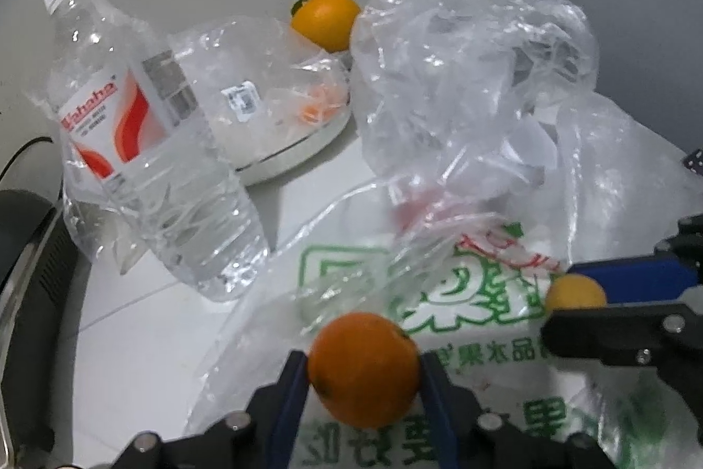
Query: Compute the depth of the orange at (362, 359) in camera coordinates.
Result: 102 mm.
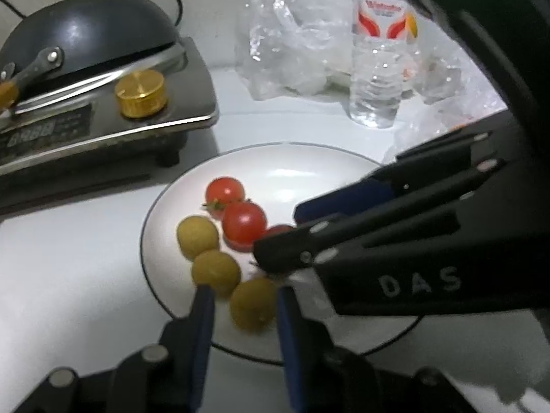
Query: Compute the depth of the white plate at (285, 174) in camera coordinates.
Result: 236 mm.
